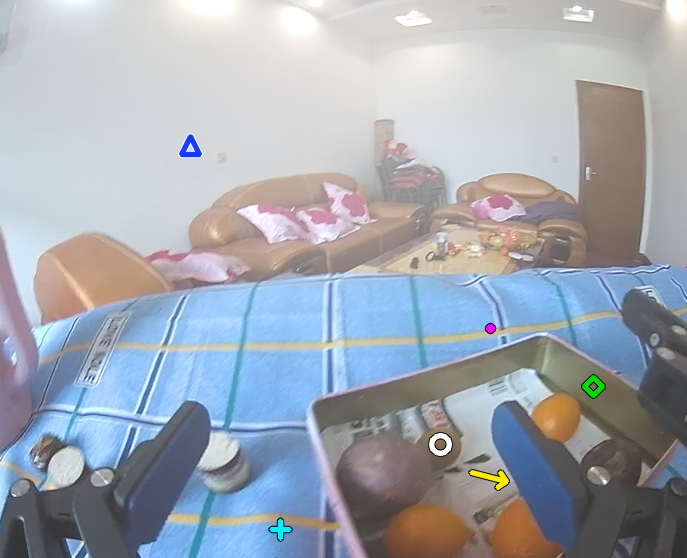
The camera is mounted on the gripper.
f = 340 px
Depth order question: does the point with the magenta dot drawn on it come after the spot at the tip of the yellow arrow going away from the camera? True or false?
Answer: true
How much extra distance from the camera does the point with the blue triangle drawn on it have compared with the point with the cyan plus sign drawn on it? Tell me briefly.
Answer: Around 82.6 inches, I think.
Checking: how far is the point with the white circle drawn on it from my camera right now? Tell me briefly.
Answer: Roughly 7.0 inches.
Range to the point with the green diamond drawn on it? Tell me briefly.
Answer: The depth is 7.6 inches.
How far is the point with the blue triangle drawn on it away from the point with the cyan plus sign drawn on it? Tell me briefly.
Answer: It's about 103.8 inches.
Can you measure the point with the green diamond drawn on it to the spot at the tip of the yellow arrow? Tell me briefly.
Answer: 4.0 inches or so.
